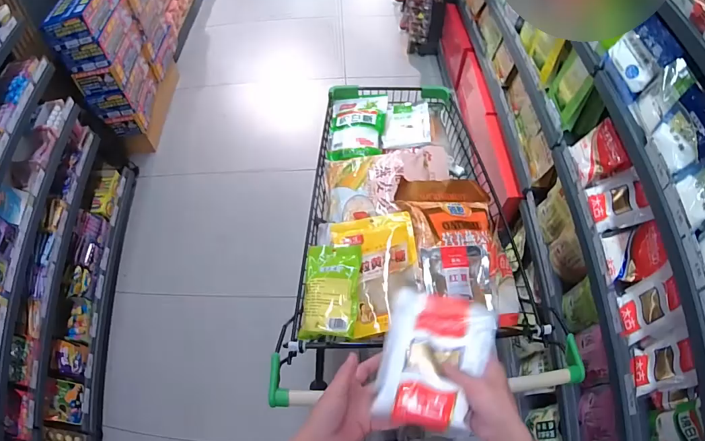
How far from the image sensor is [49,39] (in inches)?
46.04

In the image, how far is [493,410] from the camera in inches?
16.92

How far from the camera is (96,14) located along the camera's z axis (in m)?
1.240

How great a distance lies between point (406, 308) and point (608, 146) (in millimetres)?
727

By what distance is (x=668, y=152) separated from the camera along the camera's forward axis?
62.6 cm

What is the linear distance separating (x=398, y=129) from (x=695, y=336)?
0.866 meters

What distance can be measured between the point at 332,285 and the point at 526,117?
3.260 feet

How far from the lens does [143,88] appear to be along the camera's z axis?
5.585ft

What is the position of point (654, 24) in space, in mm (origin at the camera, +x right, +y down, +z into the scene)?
(677, -414, 660)

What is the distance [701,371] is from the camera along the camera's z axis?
0.508 m

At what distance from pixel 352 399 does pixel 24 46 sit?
182.4 cm

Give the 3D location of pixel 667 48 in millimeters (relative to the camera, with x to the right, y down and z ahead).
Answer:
(680, -346, 637)

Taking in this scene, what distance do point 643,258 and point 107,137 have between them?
82.01 inches

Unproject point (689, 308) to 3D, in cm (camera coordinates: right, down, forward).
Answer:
(61.4, 18.0, 56.1)

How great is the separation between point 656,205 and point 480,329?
480 millimetres

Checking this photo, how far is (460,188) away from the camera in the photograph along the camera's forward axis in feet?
3.024

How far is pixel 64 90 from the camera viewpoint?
1.374 meters

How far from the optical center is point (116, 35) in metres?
1.397
